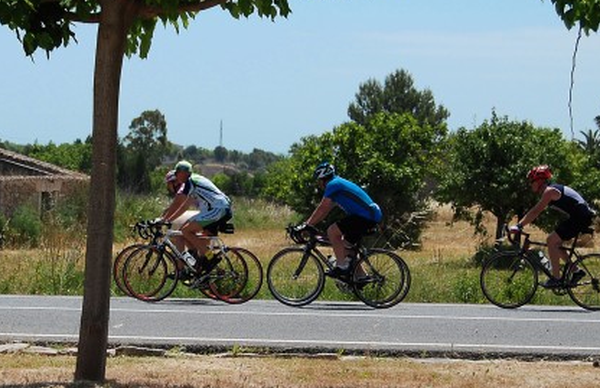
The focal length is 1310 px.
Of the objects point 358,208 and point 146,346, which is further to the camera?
point 358,208

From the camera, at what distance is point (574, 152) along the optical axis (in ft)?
103

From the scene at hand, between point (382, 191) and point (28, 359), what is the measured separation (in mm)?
19846

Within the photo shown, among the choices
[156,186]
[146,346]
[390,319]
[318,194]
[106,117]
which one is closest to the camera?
[106,117]

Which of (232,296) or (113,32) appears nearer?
(113,32)

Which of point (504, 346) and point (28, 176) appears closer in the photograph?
point (504, 346)

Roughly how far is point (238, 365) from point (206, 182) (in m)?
6.11

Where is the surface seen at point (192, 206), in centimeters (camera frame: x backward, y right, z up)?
(-1786, -146, -18)

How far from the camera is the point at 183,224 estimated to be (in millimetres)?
17380

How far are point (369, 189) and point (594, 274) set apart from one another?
13.3 meters

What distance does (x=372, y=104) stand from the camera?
7844 cm

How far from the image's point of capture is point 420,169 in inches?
1230

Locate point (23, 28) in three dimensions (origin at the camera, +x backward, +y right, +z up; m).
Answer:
(-10.07, -2.13, 1.28)

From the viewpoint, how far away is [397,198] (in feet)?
103

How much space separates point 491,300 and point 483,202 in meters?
12.9

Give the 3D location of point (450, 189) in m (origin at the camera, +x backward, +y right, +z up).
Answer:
(-30.60, 3.51, 0.10)

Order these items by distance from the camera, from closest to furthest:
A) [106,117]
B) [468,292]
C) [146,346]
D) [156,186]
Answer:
[106,117] < [146,346] < [468,292] < [156,186]

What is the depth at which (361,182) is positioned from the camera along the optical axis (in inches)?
1208

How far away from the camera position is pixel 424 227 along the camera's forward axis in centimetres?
3492

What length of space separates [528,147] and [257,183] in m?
44.3

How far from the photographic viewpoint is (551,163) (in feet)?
99.3

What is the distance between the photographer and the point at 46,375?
10.6 metres

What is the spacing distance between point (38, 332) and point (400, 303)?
219 inches
